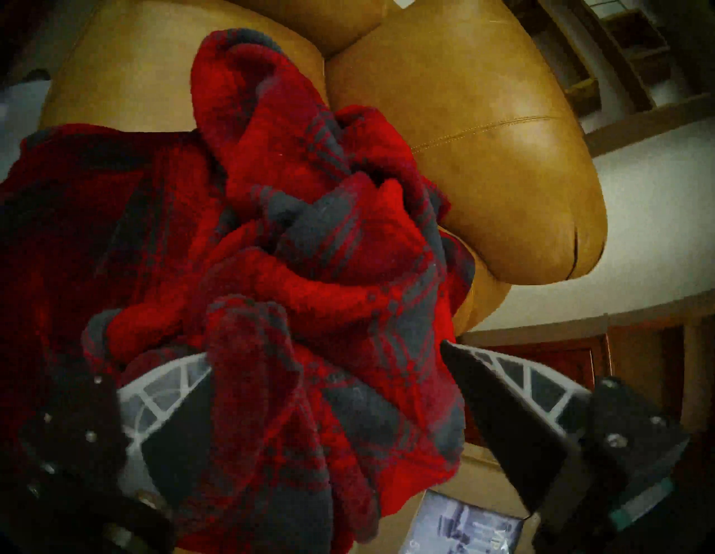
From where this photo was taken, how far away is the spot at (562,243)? Approx. 46.1 cm.
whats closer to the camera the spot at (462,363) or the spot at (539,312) The spot at (462,363).
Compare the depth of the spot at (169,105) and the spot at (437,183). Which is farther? The spot at (437,183).
